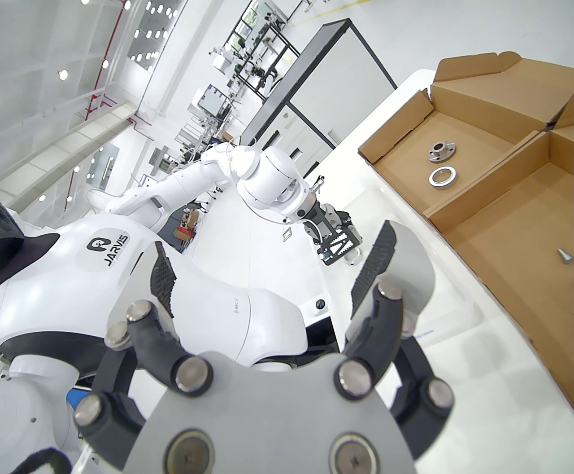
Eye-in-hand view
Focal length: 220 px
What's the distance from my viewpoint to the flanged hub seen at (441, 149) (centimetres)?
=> ~44 cm
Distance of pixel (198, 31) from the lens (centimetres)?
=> ~416 cm
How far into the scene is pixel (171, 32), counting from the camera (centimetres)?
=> ~422 cm
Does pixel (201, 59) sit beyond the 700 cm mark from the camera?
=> No
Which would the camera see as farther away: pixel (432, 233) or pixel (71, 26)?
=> Pixel (71, 26)
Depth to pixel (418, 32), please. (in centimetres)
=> ~190 cm
